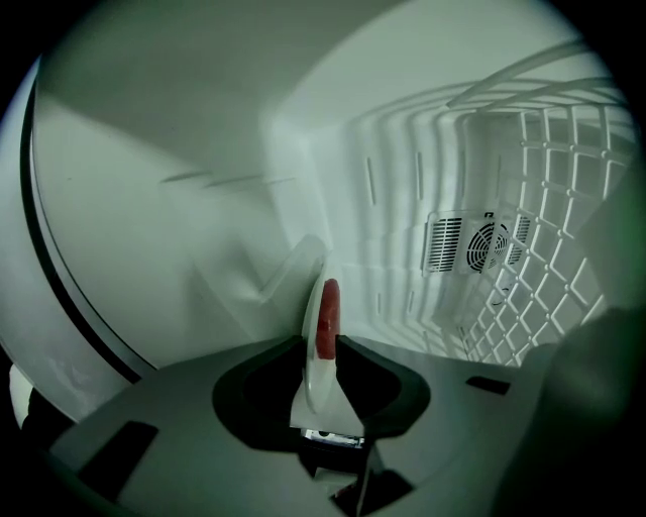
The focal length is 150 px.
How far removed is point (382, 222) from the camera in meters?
0.192

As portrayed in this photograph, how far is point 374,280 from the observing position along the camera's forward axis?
0.804ft

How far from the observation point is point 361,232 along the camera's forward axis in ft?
0.676

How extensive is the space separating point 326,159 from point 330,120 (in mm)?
44

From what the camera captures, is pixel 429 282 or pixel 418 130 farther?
pixel 429 282

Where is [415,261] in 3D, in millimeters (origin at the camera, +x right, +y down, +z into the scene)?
(141, 3, 210)

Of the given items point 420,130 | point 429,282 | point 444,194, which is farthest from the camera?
point 429,282

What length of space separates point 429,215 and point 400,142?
97 mm

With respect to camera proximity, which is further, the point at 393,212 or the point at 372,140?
the point at 393,212

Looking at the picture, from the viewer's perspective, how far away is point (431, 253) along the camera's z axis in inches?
7.76

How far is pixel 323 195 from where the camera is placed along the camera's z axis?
0.188 m

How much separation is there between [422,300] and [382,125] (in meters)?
0.275

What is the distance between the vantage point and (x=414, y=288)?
0.236 meters

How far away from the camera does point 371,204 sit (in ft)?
0.598

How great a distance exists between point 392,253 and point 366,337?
0.593 feet

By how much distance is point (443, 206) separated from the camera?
6.25 inches

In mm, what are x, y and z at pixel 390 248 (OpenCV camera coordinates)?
(99, -14, 210)
